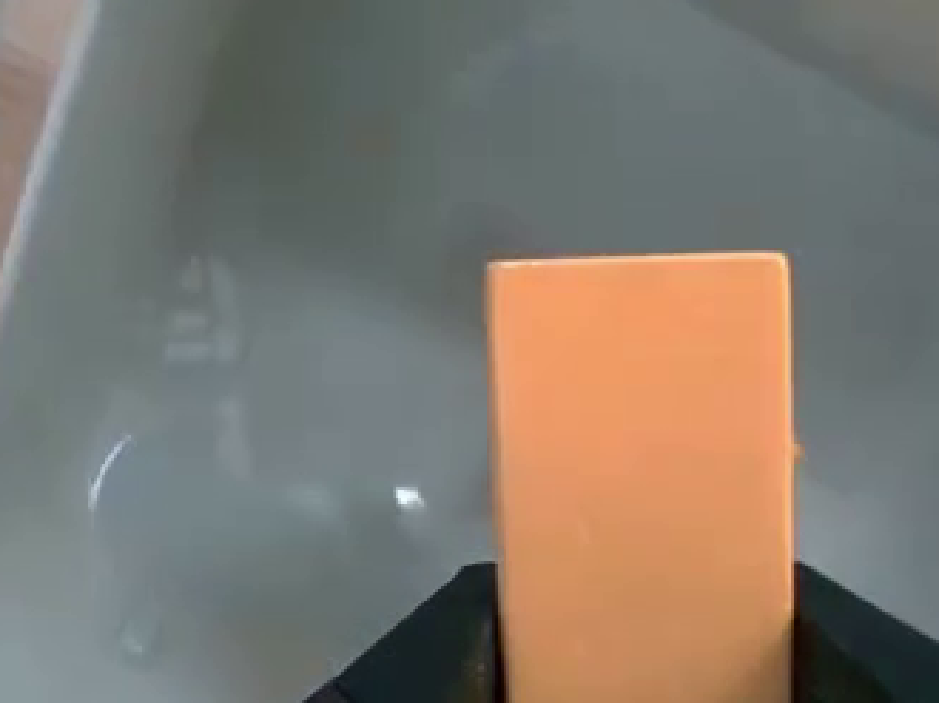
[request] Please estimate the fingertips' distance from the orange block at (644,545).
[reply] 2.3cm
